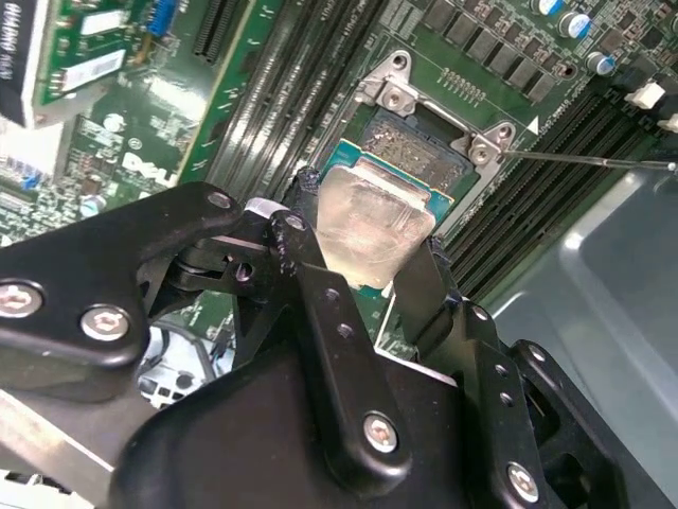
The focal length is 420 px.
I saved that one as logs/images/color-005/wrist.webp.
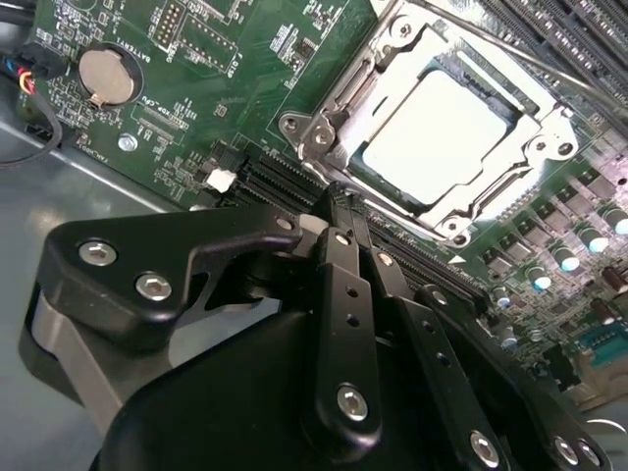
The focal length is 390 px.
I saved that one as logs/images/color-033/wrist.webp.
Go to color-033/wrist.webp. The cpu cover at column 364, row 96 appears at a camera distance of 14.0 cm.
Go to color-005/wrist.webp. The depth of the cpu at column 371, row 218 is 14.4 cm.
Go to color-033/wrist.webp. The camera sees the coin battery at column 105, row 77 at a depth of 14.2 cm.
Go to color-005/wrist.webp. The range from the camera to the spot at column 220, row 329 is 25.1 cm.
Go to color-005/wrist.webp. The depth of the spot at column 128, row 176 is 19.5 cm.
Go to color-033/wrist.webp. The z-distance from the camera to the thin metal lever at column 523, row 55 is 13.3 cm.
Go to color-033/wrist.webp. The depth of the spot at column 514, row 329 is 21.4 cm.
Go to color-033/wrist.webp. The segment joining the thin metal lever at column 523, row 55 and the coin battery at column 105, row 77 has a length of 14.9 cm.
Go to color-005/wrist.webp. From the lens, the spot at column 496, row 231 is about 20.7 cm away.
